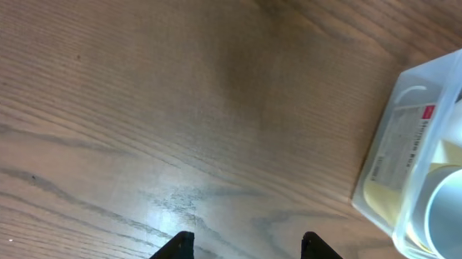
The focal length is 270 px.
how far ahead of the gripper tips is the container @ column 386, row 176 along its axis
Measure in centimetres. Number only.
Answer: 14.0
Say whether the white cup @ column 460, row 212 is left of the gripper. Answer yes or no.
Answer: No
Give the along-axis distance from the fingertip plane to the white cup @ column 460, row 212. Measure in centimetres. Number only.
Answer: 10.1
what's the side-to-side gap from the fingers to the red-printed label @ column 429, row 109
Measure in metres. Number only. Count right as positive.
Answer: 0.146
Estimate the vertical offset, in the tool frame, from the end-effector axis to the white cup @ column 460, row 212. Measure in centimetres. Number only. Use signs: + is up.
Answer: -6.5
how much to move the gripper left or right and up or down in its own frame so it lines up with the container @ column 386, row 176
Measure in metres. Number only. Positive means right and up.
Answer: 0.131, -0.055
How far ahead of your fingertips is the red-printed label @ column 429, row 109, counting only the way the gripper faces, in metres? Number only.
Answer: 0.133
